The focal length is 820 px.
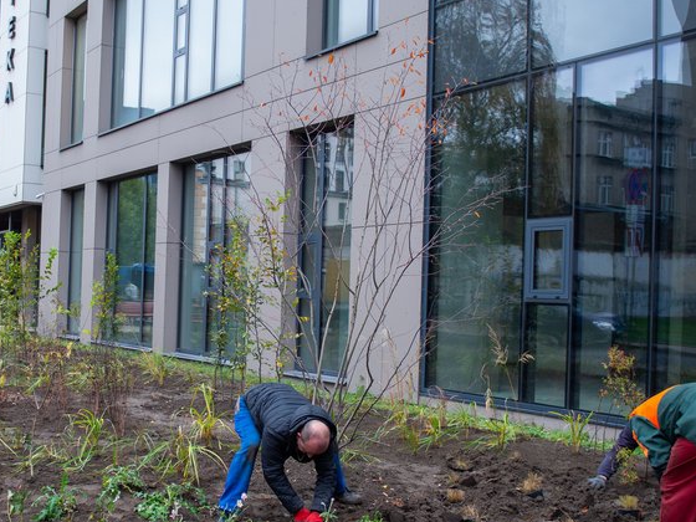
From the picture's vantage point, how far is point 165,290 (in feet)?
45.6

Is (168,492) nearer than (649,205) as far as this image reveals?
Yes

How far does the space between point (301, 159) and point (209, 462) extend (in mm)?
5944

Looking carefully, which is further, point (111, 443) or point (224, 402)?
point (224, 402)

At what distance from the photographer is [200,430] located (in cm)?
640

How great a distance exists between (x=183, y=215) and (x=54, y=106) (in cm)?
652

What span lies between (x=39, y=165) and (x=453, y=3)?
45.9ft

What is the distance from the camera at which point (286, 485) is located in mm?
4675

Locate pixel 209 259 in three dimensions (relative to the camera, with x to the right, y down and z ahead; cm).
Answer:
(-215, -3, 1259)

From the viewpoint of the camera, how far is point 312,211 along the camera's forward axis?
10150mm

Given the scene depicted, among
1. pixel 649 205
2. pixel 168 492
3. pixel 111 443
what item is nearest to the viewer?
pixel 168 492

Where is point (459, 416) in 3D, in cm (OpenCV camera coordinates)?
(107, 151, 802)

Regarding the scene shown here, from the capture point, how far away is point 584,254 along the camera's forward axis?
808 centimetres

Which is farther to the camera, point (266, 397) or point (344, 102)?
point (344, 102)

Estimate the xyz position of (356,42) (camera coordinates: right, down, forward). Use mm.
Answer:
(89, -2728, 10392)

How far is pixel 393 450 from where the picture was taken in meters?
7.08

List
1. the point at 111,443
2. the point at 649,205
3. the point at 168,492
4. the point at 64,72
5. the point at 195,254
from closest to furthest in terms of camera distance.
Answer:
the point at 168,492 < the point at 111,443 < the point at 649,205 < the point at 195,254 < the point at 64,72

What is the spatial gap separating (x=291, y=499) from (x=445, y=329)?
4.91 meters

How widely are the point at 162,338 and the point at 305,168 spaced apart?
461 centimetres

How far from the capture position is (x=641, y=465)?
6.37 m

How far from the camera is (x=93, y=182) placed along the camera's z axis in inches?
651

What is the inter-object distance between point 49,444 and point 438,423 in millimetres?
3350

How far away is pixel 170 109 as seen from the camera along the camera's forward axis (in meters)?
14.1
